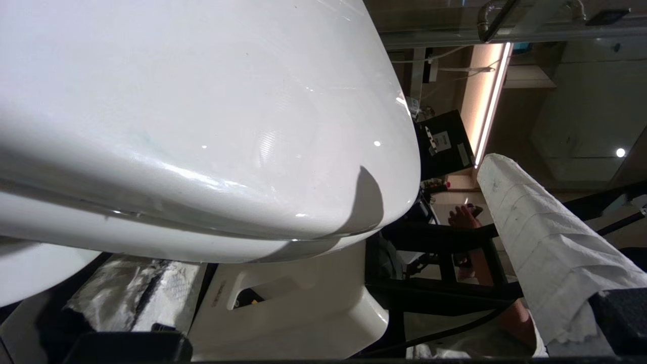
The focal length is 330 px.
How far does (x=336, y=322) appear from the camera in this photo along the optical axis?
1.033ft

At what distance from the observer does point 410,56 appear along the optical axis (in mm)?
1163

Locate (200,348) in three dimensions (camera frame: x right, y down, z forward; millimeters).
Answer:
(-151, 195, 396)

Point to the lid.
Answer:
(202,126)

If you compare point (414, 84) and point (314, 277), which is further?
point (414, 84)

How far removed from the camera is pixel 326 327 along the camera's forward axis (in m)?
0.321

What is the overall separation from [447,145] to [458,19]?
1.425ft

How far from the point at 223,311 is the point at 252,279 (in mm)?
56

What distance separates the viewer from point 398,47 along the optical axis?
113.7 cm

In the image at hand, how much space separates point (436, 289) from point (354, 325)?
0.283ft

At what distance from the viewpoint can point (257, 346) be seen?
357mm

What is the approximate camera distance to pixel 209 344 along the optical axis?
0.388 metres

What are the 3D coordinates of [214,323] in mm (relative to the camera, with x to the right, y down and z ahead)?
(-139, 170, 410)

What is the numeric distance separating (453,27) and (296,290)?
111.7cm

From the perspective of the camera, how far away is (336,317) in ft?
1.025

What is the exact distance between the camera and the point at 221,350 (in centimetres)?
37.6

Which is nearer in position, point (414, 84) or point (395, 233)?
point (395, 233)
